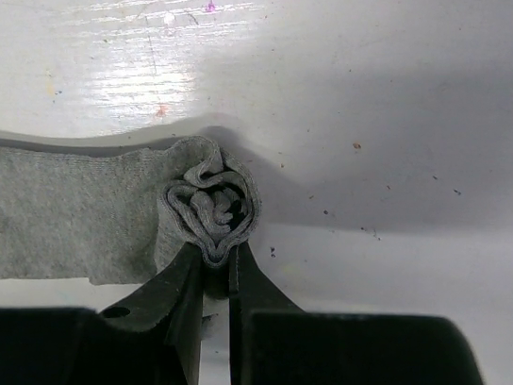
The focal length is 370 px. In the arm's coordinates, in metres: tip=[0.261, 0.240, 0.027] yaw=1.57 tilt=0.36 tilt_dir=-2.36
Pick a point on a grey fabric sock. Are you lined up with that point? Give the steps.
Grey fabric sock: at (11, 213)
Where the gripper would land: (230, 216)
Gap right in the image ~ -0.115 m
Gap up in the image ~ -0.014 m
Image right, in the arm's axes = (cos(yaw), sin(yaw)) = (cos(1.57), sin(1.57)) = (0.001, 1.000)
Image up, in the arm's axes = (-sin(yaw), cos(yaw)) = (-1.000, 0.001)
Move = gap right * image right + gap up * image up = -0.115 * (0.001, 1.000) + (-0.014) * (-1.000, 0.001) = (0.014, -0.115) m
New position = tip + move = (0.261, 0.240) + (0.014, -0.115) = (0.275, 0.125) m
Length of the move = sqrt(0.014**2 + (-0.115)**2) = 0.116 m
Lined up (within 0.02 m)? 0.116 >= 0.02, so no
